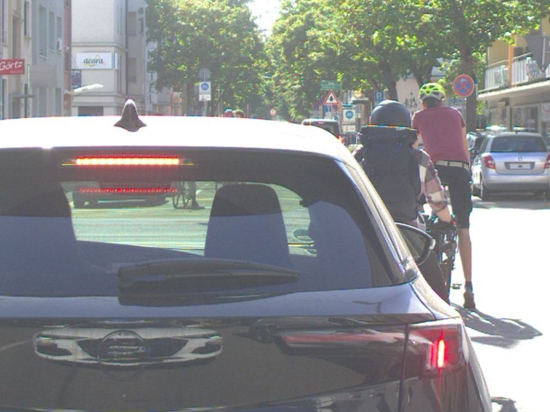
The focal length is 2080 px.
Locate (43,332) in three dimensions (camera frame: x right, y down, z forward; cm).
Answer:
(-50, 27, 455)

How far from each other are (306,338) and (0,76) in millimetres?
54849

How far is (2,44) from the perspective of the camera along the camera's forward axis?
59728 millimetres

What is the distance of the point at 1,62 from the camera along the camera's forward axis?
195ft

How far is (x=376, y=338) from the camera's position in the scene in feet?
15.0

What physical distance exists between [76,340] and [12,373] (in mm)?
154

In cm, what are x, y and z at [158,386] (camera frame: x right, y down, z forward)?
(-25, 39, 447)

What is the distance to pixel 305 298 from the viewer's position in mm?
4715

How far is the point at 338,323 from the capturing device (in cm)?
478

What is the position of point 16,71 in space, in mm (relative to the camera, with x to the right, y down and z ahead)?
(-7745, -4013, 62370)

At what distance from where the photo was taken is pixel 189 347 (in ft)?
14.8

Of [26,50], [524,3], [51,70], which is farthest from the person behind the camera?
[51,70]

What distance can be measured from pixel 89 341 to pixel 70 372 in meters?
0.09

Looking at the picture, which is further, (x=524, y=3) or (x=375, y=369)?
(x=524, y=3)

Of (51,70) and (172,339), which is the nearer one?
(172,339)

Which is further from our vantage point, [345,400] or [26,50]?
[26,50]

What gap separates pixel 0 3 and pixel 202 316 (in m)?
55.2

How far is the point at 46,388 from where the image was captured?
4.52 meters

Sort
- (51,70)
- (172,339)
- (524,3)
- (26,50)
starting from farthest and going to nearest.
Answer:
(51,70)
(26,50)
(524,3)
(172,339)

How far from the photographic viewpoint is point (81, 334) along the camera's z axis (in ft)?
15.1

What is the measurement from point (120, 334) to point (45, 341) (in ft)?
0.58

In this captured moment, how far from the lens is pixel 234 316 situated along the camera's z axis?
4.64 m

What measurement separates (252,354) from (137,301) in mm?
314
